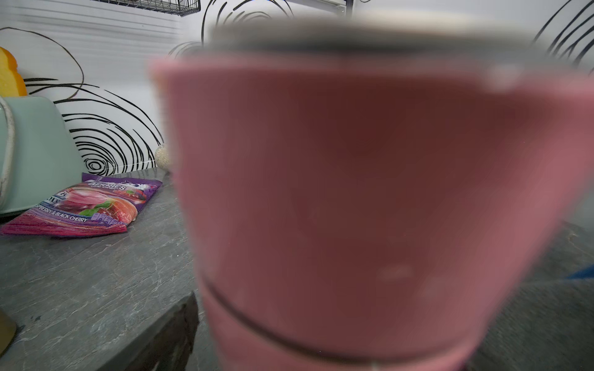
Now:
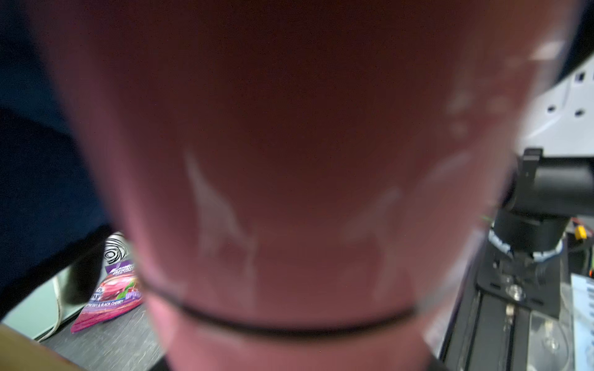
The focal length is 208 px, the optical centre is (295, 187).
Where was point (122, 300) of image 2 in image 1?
[86, 220]
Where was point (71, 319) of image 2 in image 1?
[13, 216]
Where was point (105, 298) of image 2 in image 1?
[65, 208]
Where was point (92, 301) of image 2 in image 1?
[46, 204]
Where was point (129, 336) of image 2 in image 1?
[76, 270]
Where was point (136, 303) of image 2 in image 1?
[103, 231]
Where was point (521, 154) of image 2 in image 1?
out of view
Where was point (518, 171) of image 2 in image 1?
out of view
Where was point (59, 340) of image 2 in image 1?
out of view
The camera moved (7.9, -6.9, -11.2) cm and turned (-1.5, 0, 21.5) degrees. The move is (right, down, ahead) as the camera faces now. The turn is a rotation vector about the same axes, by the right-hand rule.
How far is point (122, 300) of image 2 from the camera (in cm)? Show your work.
Same point in image 1: (86, 220)
Lens distortion: small, but non-square pixels can throw off triangulation
Depth ≈ 41.7 cm
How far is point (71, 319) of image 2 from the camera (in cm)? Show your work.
Same point in image 1: (13, 216)
Lens distortion: small, but non-square pixels can throw off triangulation
Depth ≈ 44.3 cm
